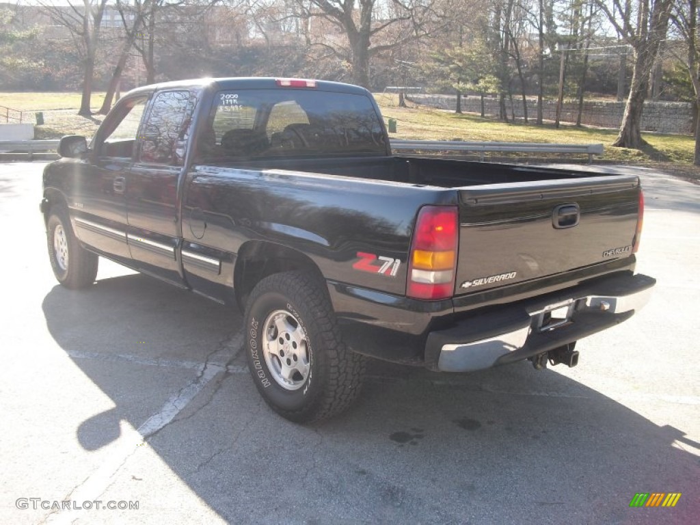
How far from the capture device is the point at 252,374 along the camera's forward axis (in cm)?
380

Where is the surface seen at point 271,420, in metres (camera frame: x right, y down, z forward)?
(-0.46, 0.93, 3.61)

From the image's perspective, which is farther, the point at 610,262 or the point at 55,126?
the point at 55,126

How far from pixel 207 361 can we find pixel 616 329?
337 centimetres

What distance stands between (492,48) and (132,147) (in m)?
46.2

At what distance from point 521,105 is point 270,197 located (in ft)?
175

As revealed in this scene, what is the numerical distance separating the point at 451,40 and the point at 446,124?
11895 mm

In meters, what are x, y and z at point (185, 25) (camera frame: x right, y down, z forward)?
(-8.26, -11.90, 30.83)

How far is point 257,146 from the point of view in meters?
4.45

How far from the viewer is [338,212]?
3.13m

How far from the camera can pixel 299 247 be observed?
3.36 meters

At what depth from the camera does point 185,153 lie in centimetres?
422

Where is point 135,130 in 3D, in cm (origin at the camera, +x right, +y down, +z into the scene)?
(-172, -106, 493)

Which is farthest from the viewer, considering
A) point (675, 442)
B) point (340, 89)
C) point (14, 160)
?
point (14, 160)

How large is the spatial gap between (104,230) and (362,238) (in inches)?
119

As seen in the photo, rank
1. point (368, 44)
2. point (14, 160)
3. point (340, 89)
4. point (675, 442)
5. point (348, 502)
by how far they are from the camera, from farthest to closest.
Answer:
1. point (368, 44)
2. point (14, 160)
3. point (340, 89)
4. point (675, 442)
5. point (348, 502)

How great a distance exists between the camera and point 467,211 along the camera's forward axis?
2.83 m

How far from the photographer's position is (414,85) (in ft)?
210

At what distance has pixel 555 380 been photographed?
424cm

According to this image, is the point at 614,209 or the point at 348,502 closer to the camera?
the point at 348,502

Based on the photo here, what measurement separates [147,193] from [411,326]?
255 cm

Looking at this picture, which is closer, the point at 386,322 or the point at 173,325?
the point at 386,322

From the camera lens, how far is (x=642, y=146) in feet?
79.2
